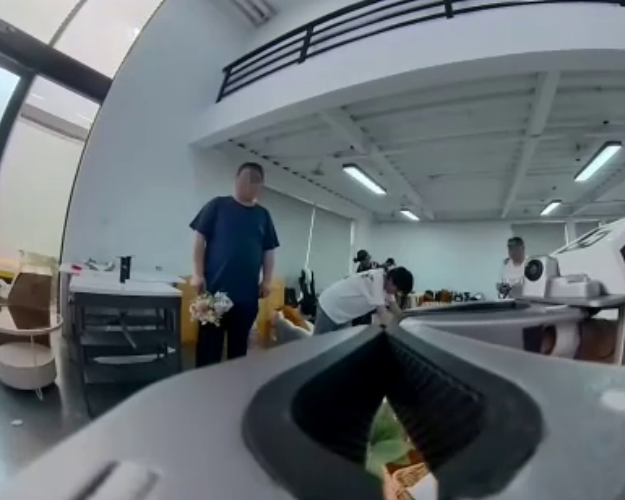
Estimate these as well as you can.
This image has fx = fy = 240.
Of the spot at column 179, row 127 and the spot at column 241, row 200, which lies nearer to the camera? Pretty sure it's the spot at column 241, row 200.
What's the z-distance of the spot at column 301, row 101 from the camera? Close to 182cm.
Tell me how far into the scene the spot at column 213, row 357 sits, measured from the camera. The camera is 183cm from the spot at column 213, row 357.
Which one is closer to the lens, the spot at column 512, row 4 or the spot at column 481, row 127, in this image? I'd say the spot at column 512, row 4.
